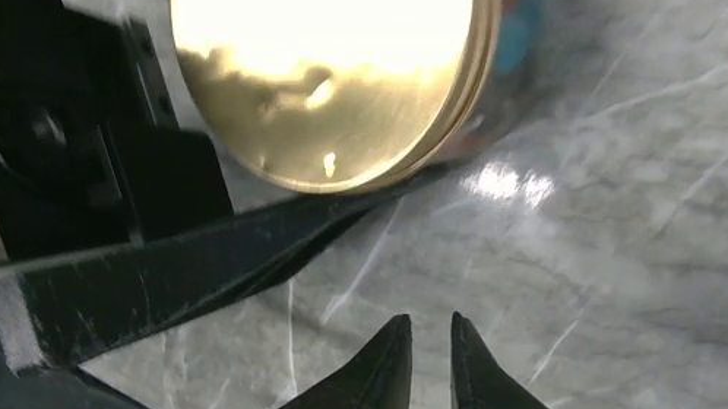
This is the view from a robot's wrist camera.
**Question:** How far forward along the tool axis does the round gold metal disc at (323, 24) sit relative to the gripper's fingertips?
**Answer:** Approx. 4.0 cm.

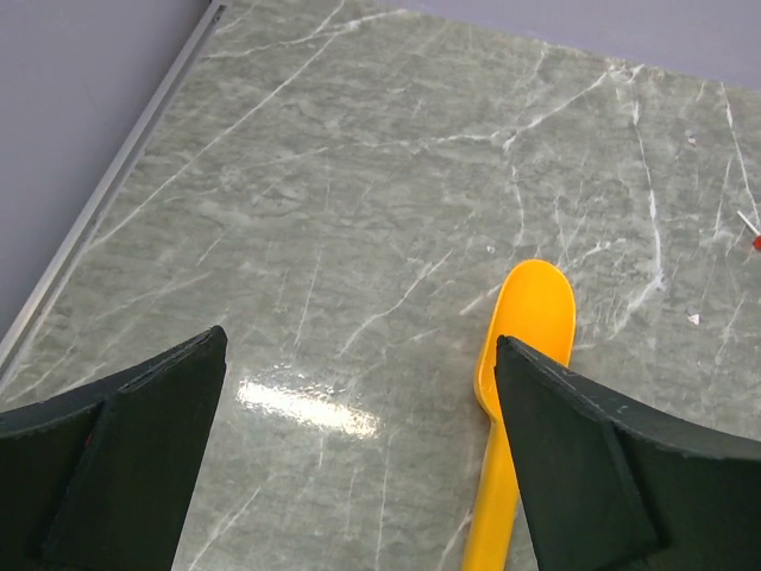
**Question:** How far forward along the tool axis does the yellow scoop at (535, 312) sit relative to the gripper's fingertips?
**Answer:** Approx. 11.3 cm.

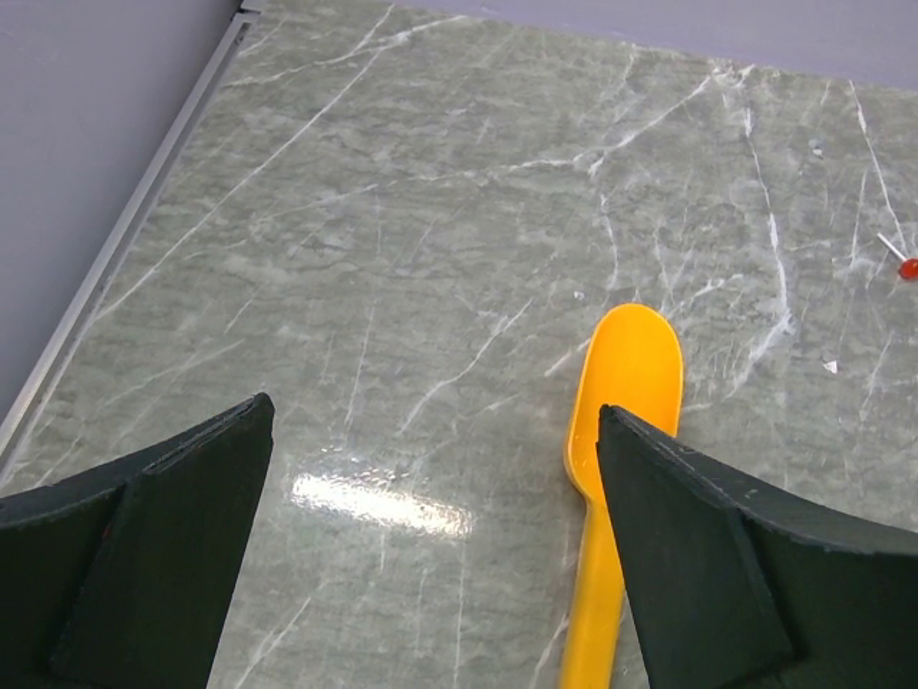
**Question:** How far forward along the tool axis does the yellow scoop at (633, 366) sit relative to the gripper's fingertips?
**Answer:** Approx. 11.6 cm.

